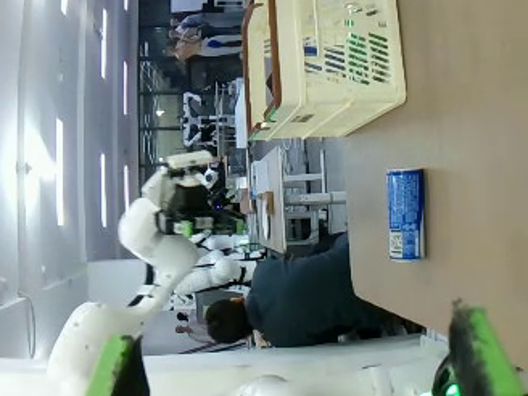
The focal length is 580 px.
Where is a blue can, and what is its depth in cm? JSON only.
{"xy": [406, 184], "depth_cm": 81.1}
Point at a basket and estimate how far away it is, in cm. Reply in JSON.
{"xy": [324, 68], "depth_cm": 84.8}
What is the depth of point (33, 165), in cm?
383.1
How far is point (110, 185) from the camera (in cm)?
496.2
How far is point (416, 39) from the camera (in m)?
0.825
